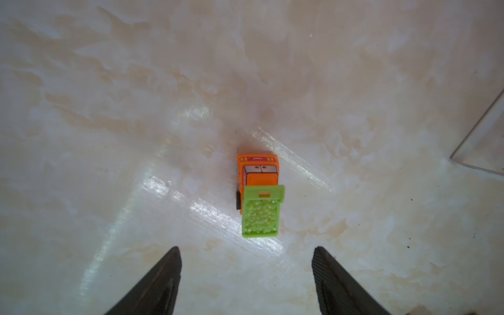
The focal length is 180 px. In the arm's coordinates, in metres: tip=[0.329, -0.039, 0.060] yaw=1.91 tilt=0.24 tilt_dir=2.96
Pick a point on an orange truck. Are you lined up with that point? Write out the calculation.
Orange truck: pixel (259, 196)
Where the gripper would land: (242, 225)
Offset right in the picture ≈ 0.010 m
Offset up in the picture ≈ 0.021 m
Picture right, in the arm's axes = (cos(yaw), sin(yaw)) = (cos(1.91), sin(1.91)) = (-0.333, 0.943)
Picture up, in the arm's axes = (-sin(yaw), cos(yaw)) = (-0.943, -0.333)
Move = offset right · picture right + offset up · picture up = 0.010 · (-0.333, 0.943) + 0.021 · (-0.943, -0.333) = (-0.023, 0.002) m
Goal = tip + move = (0.329, -0.039) + (-0.023, 0.002) = (0.306, -0.037) m
Length of the move = √((-0.023)² + 0.002²) = 0.023 m
Lined up (within 0.02 m)? 0.023 ≥ 0.02, so no
